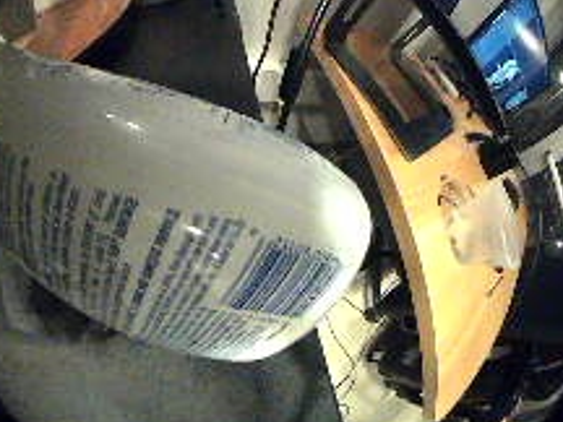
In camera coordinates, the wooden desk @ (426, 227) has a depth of 20 centimetres.
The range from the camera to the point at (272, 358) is 11 centimetres.
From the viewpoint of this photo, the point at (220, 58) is 15 centimetres away.
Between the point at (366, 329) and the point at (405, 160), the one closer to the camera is the point at (405, 160).
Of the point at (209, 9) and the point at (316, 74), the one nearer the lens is the point at (209, 9).
